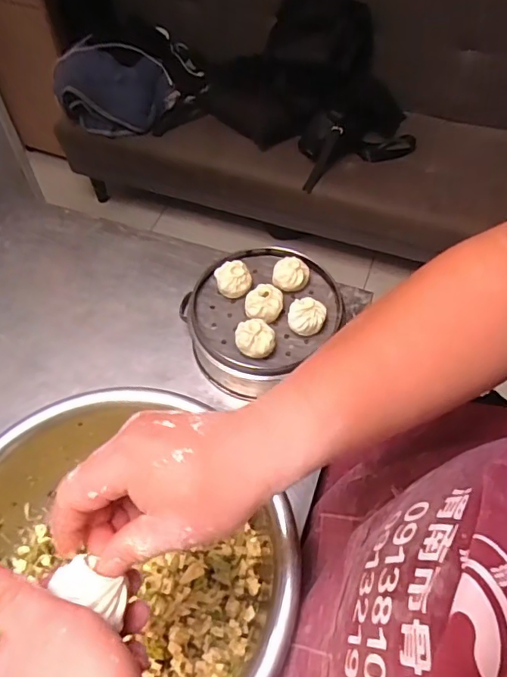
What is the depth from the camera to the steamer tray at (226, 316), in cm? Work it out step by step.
Edge pixels: (198, 366), (316, 263)
Physical size across the view ≈ 20.2 cm
Size in pixels = √((316 - 198)² + (366 - 263)²) = 157 px
Focal length ≈ 520 px
Distance = focal length · physical size / size in pixels = 520 · 20.2 / 157 = 66.9 cm
